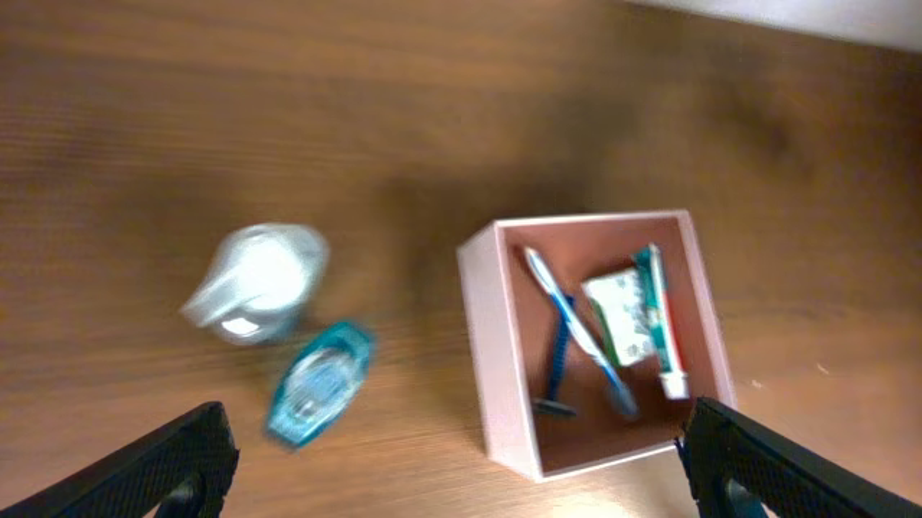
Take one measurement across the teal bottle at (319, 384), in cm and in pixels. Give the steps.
Physical size: about 3.4 cm
Edges: (291, 364), (349, 405)
Size in pixels = sqrt((349 - 291)^2 + (405 - 364)^2) = 71 px
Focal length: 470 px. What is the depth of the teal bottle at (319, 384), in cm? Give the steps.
Distance from the camera = focal length * physical size / size in pixels = 470 * 3.4 / 71 = 22.5 cm
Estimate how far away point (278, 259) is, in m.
0.235
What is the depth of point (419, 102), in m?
0.468
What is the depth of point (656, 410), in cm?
45.9
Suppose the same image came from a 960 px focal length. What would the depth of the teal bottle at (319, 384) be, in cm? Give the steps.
Distance from the camera = focal length * physical size / size in pixels = 960 * 3.4 / 71 = 46.0 cm
